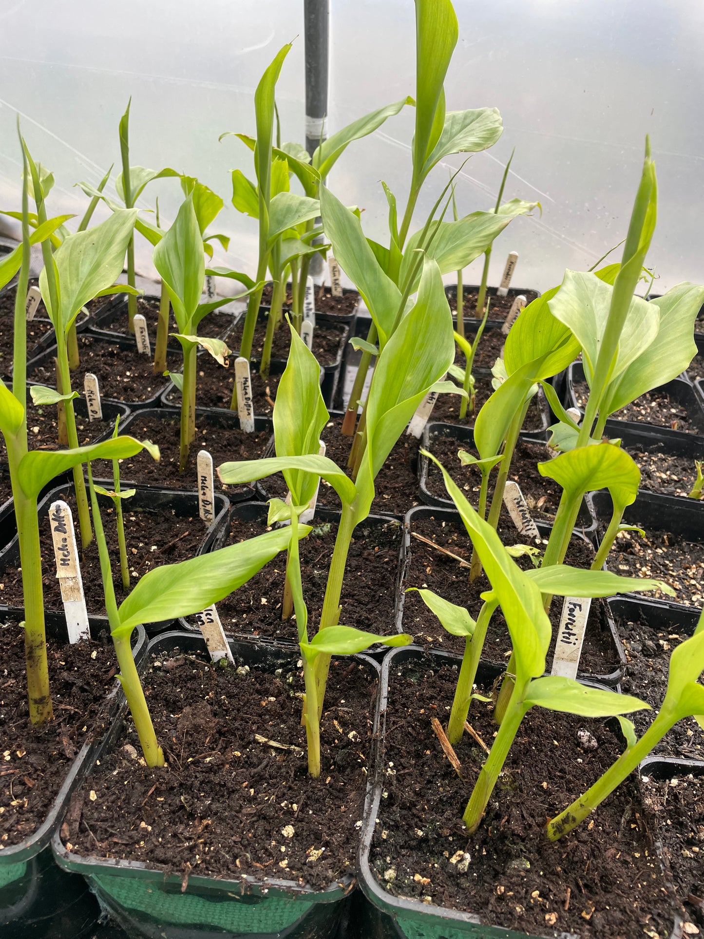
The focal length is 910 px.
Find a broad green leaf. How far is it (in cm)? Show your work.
Position in the image: (201, 579)
Opposite edges: (120, 617), (310, 528)
Size in pixels = sqrt((310 - 120)^2 + (617 - 528)^2) = 210 px
Physical size ≈ 8.6 cm
Depth = focal length * physical size / size in pixels = 910 * 8.6 / 210 = 37.3 cm
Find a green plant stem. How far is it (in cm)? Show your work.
Position in the image: (125, 649)
Opposite edges: (88, 466), (153, 764)
Size in pixels = sqrt((153 - 88)^2 + (764 - 466)^2) = 305 px
Physical size ≈ 13.8 cm
Depth = focal length * physical size / size in pixels = 910 * 13.8 / 305 = 41.2 cm
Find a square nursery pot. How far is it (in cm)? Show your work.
Position in the image: (592, 644)
Opposite edges: (401, 548), (624, 661)
Size in pixels = sqrt((624 - 401)^2 + (661 - 548)^2) = 250 px
Physical size ≈ 15.0 cm
Depth = focal length * physical size / size in pixels = 910 * 15.0 / 250 = 54.6 cm
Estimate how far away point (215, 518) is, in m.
0.610
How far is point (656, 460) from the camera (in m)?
0.769
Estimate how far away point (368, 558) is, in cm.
61.1
